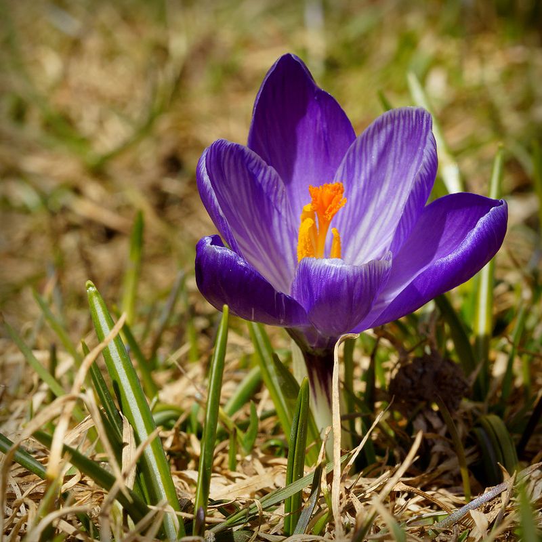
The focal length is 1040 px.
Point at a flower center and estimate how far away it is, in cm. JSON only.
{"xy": [324, 216], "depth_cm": 20.3}
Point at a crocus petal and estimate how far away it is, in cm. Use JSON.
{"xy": [298, 129], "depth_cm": 21.4}
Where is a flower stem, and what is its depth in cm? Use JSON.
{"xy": [320, 389], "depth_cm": 20.7}
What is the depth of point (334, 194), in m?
0.20
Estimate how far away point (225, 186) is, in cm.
19.9
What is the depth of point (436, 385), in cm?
21.9
